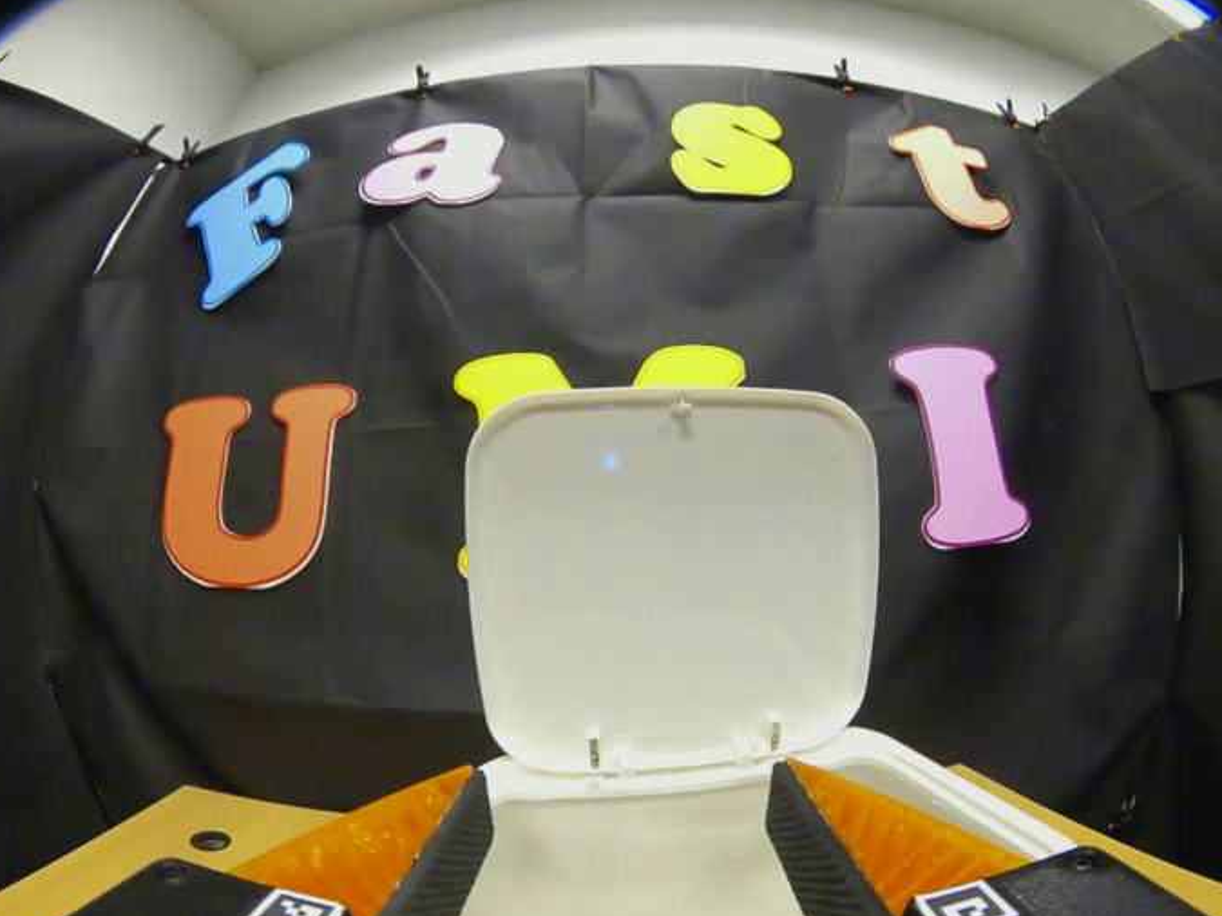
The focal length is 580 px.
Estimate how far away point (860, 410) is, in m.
0.651
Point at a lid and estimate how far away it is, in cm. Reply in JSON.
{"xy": [670, 504], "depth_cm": 23.7}
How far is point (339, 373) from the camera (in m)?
0.622
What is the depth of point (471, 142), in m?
0.666
